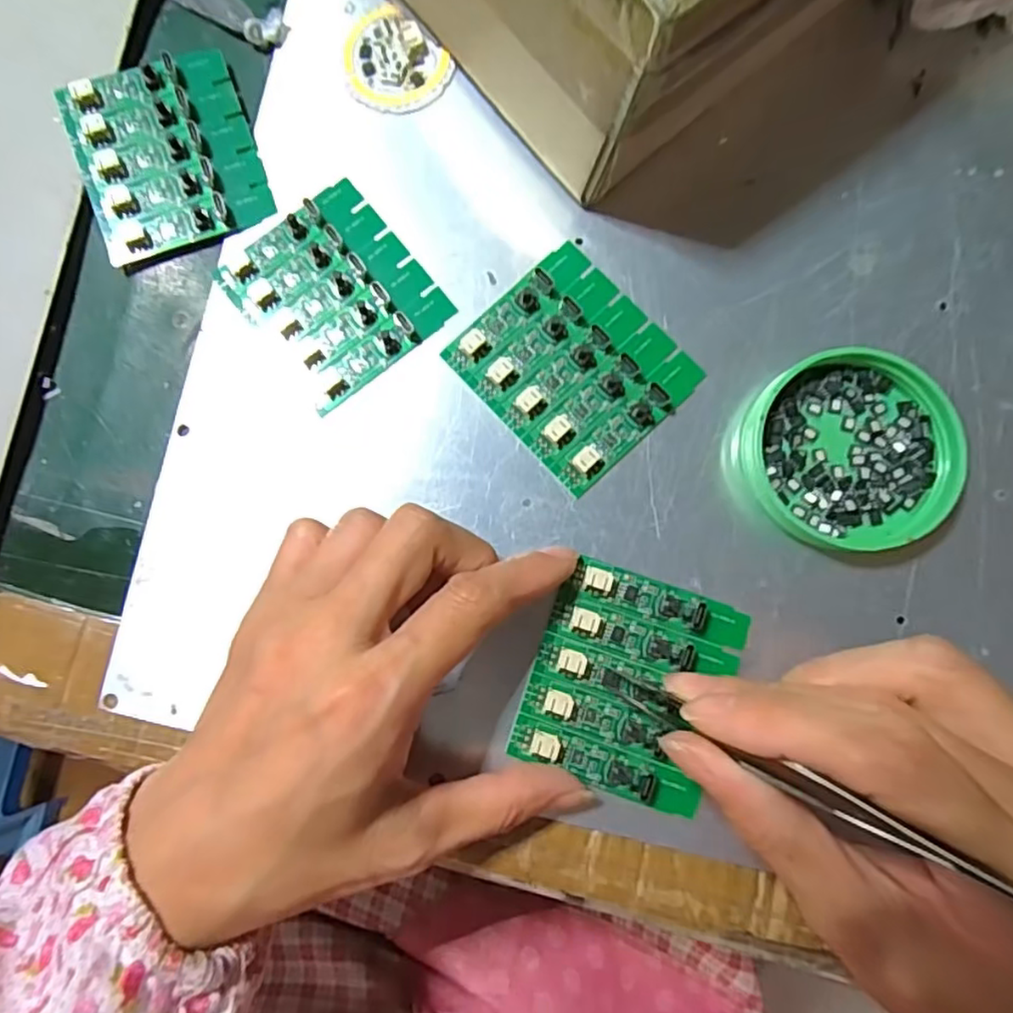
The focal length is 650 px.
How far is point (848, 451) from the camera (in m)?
0.204
